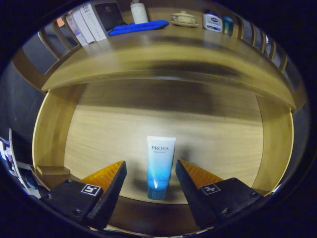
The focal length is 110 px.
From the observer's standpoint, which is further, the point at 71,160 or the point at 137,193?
the point at 71,160

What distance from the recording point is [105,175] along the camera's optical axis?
0.090 meters

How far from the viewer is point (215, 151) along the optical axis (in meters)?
0.160

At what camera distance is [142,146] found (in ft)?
0.582

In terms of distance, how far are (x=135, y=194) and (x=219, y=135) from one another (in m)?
0.199

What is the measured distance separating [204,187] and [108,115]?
0.215 meters

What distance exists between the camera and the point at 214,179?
0.080m

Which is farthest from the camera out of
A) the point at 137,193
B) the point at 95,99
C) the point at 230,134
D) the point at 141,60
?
the point at 95,99

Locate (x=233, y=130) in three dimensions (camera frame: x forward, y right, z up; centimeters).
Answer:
(17.0, 14.9, -2.5)

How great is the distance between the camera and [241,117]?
177mm

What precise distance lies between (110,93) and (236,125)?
0.290m

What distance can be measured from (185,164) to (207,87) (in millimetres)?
187

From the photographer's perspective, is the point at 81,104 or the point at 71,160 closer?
the point at 71,160

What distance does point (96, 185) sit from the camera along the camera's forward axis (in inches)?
2.59

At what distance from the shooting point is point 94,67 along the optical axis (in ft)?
0.314

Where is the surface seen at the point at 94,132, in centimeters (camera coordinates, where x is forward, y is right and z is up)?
(19.4, -13.5, -3.3)

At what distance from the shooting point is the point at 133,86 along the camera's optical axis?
22.8 centimetres

